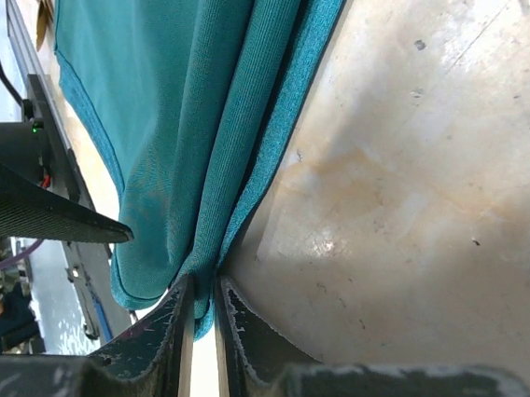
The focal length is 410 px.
**How big is the gap between the gripper tips and the cloth at pixel column 189, row 72 (m)?**
about 0.073 m

